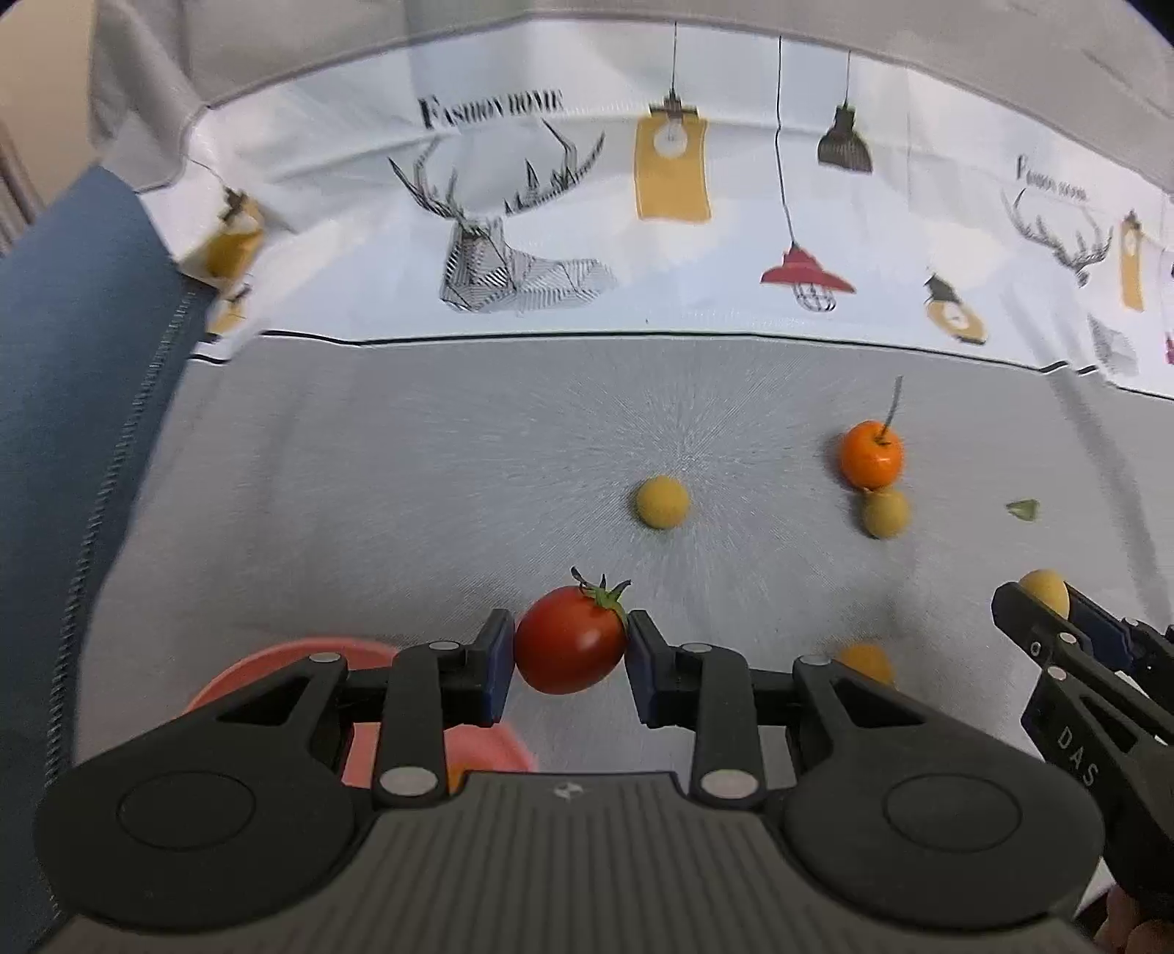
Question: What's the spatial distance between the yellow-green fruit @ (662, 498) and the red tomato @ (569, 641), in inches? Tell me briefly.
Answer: Measured point to point, the yellow-green fruit @ (662, 498) and the red tomato @ (569, 641) are 6 inches apart.

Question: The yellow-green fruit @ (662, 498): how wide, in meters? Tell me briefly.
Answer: The estimated width of the yellow-green fruit @ (662, 498) is 0.03 meters.

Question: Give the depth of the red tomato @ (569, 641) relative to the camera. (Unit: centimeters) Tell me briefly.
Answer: The range from the camera to the red tomato @ (569, 641) is 13 centimeters.

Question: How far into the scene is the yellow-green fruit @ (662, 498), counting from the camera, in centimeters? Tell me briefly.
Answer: The distance between the lens and the yellow-green fruit @ (662, 498) is 27 centimeters.

